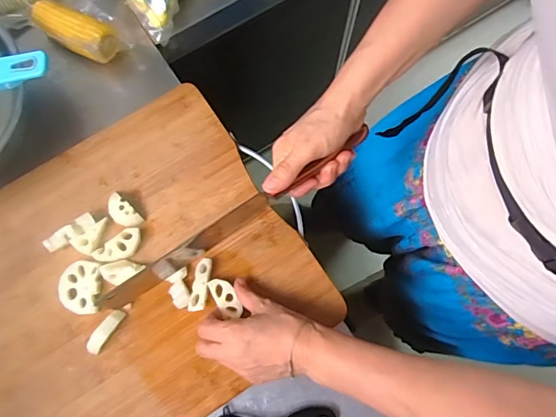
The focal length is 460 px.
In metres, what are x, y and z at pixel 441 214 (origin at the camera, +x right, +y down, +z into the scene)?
(0.158, 0.006, 0.448)

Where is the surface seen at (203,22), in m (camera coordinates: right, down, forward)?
(-0.105, -0.262, 0.653)

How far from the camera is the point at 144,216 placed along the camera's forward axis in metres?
0.542

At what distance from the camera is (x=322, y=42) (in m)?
0.882

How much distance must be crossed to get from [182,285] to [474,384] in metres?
0.305

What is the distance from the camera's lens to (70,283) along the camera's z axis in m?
0.509

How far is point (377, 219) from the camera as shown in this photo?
628mm

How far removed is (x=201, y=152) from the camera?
1.854ft

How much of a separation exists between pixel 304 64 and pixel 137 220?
504mm

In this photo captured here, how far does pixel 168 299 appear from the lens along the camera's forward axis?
1.686 ft

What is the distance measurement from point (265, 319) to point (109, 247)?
7.89 inches

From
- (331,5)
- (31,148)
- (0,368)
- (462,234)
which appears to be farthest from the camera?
(331,5)

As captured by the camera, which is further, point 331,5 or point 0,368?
point 331,5

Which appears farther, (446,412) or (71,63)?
(71,63)

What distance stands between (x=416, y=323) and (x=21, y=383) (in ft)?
1.717

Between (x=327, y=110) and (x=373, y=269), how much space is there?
3.337ft

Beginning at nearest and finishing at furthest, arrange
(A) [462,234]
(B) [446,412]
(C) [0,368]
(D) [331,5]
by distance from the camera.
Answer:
(B) [446,412] → (A) [462,234] → (C) [0,368] → (D) [331,5]

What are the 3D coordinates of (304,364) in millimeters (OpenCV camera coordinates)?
(25, 145, 430)

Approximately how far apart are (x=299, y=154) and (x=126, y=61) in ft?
1.183

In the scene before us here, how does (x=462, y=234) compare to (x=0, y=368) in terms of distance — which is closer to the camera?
(x=462, y=234)

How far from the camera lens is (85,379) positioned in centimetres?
49.4

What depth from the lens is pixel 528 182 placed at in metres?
0.328

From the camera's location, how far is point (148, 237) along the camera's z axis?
0.533 metres
